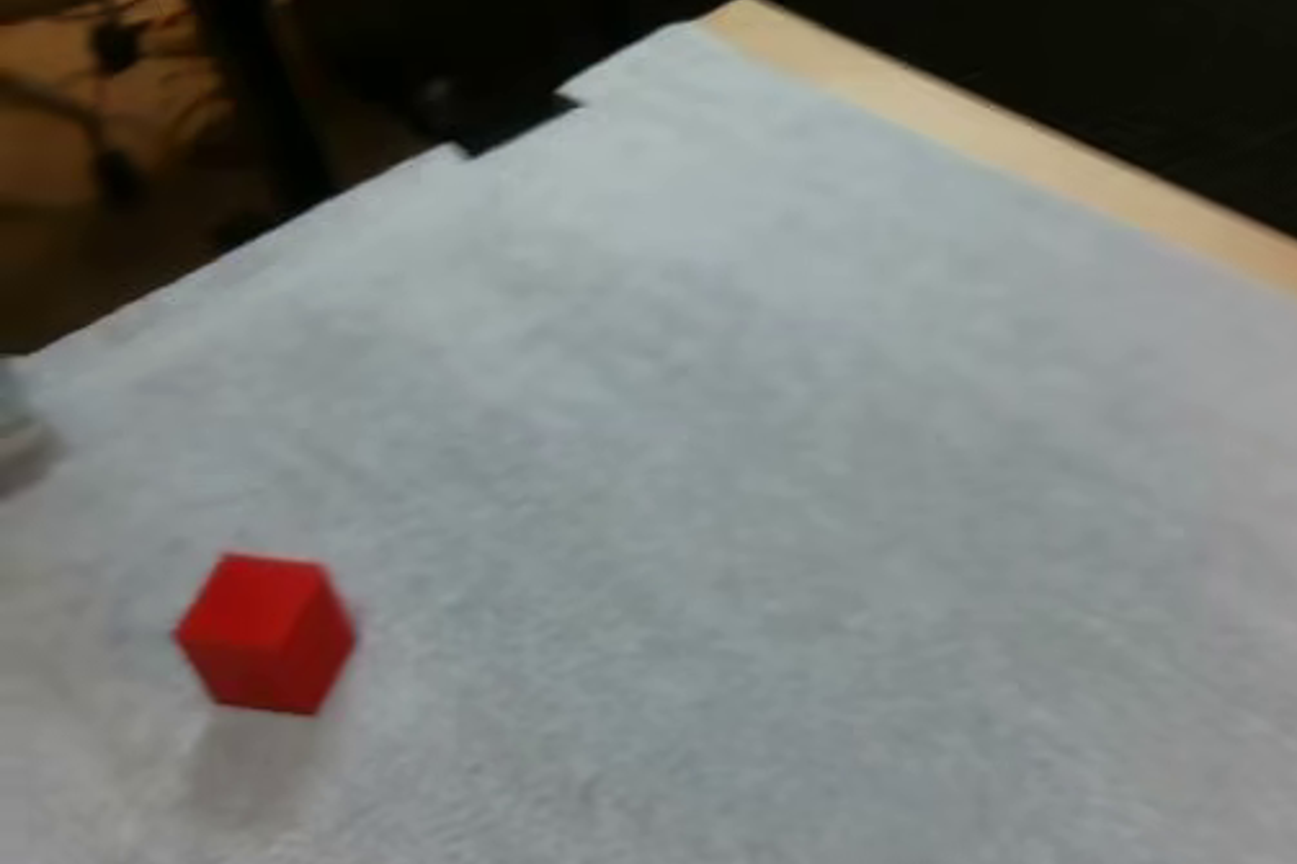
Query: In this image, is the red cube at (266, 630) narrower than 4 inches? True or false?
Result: true
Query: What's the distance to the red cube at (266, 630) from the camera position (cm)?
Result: Close to 53.3 centimetres.
